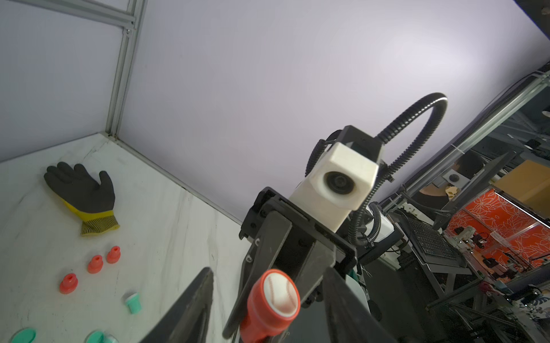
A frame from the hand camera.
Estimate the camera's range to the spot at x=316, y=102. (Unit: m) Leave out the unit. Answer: 0.613
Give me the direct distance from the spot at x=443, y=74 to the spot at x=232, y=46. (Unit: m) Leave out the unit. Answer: 0.605
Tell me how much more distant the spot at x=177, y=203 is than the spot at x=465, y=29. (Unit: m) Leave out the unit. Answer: 0.204
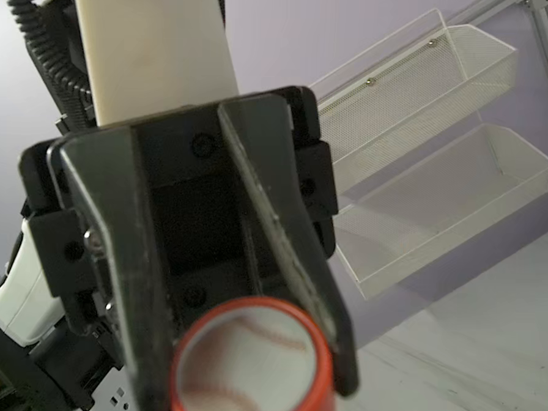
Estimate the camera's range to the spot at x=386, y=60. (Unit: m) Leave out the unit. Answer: 0.669
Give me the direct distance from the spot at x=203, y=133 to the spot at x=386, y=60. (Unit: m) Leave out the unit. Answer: 0.622
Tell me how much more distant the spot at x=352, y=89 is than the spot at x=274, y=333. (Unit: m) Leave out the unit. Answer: 0.594
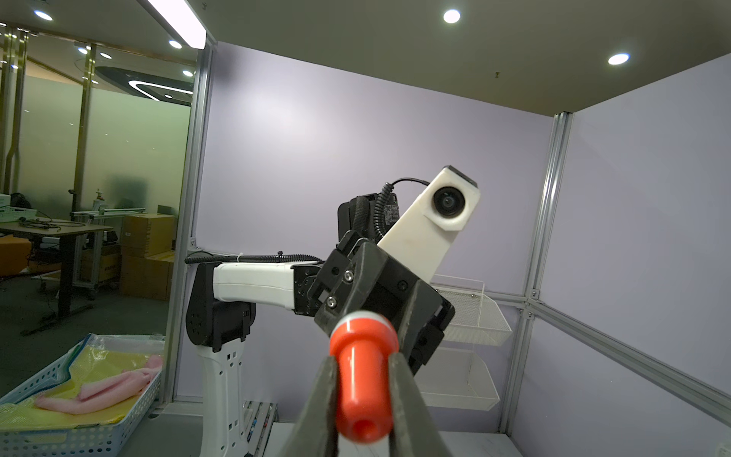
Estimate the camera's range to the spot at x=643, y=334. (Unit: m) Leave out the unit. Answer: 0.516
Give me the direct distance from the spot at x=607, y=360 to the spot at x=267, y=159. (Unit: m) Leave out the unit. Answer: 0.938
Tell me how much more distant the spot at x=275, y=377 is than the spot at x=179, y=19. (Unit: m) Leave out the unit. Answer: 0.266
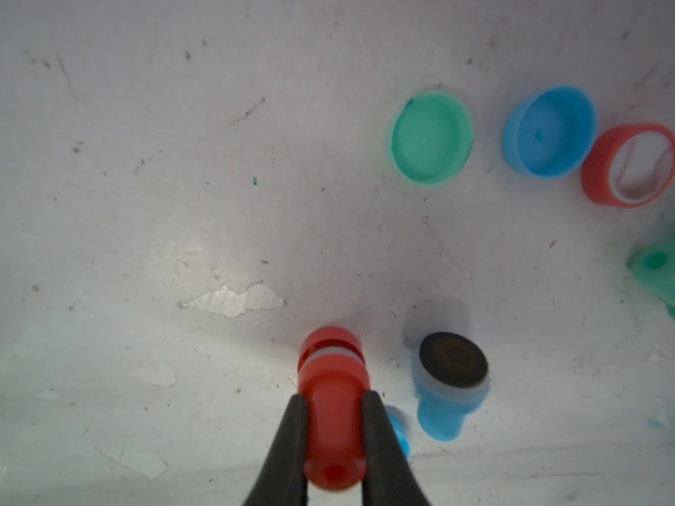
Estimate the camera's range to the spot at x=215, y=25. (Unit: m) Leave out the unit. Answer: 0.083
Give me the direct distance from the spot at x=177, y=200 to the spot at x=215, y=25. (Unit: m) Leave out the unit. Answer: 0.052
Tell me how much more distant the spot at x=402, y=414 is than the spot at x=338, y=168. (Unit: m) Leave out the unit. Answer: 0.033
